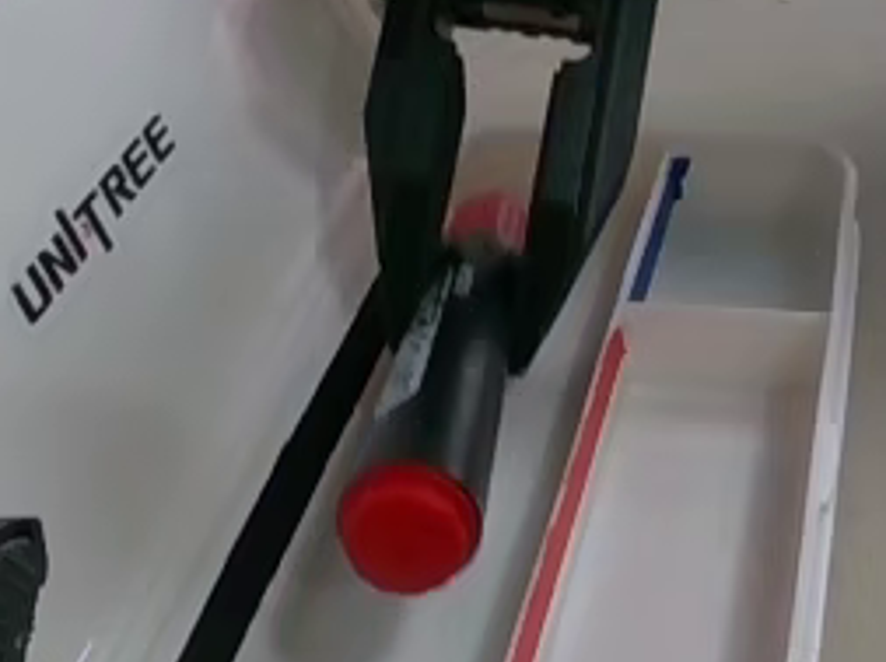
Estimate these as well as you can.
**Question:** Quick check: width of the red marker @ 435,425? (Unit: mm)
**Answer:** 19

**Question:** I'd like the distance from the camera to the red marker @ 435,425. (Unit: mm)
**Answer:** 208

